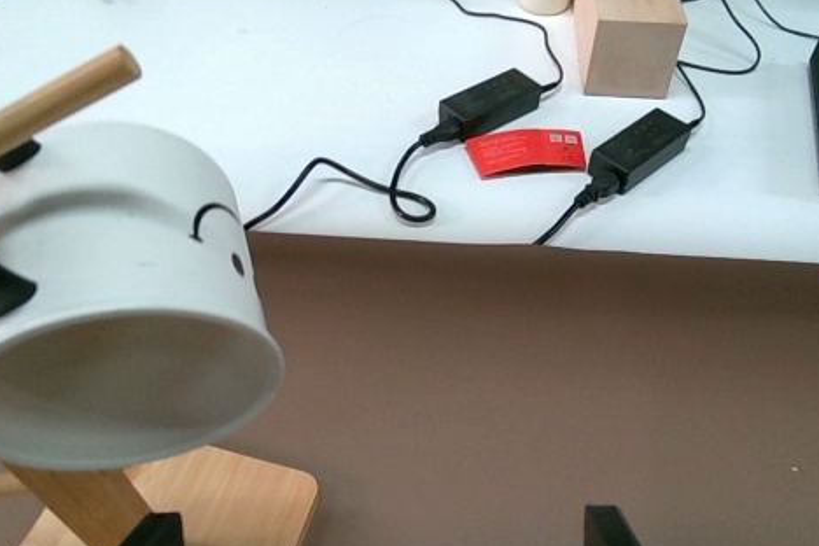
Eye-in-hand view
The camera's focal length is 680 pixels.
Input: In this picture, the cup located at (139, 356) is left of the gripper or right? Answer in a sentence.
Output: To line up with the cup located at (139, 356), the gripper must shift left.
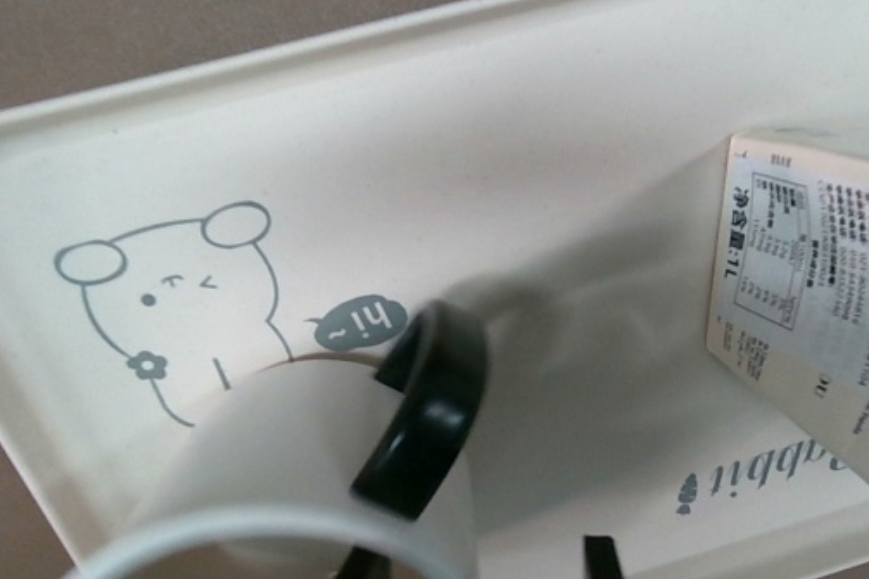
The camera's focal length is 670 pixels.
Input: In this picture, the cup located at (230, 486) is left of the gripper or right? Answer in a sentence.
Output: To line up with the cup located at (230, 486), the gripper must shift left.
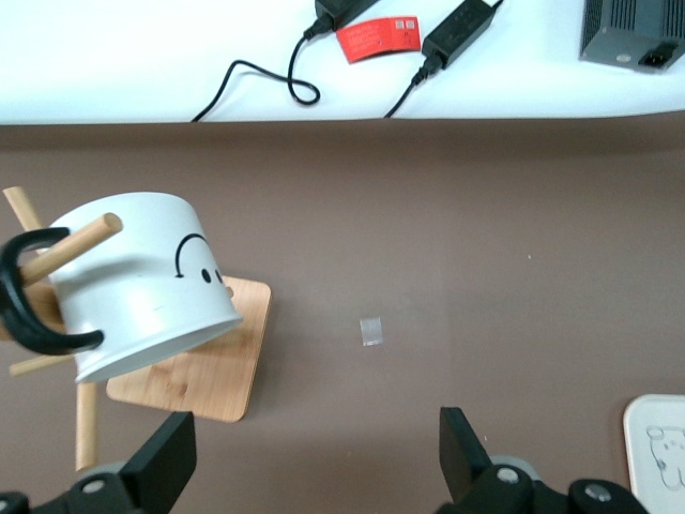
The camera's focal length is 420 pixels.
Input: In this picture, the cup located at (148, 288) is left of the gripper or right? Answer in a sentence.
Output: To line up with the cup located at (148, 288), the gripper must shift left.
